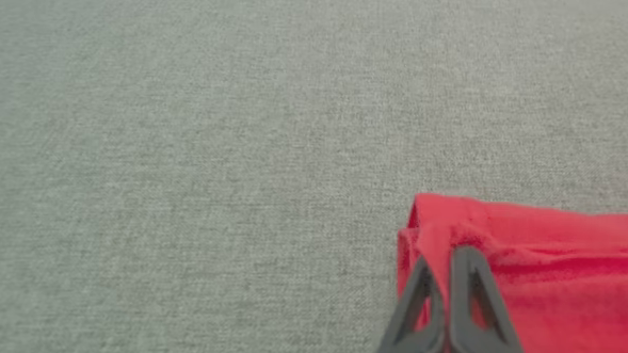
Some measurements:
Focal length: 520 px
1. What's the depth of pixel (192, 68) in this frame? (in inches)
Estimated at 10.0 in.
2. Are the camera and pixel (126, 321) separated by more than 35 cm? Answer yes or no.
No.
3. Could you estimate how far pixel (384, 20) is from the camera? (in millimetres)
I'd estimate 288 mm.
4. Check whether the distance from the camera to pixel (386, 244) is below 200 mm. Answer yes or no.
Yes.
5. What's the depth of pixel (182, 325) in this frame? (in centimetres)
The depth is 15.1 cm.
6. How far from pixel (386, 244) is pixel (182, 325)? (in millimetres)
Best guess: 63 mm.
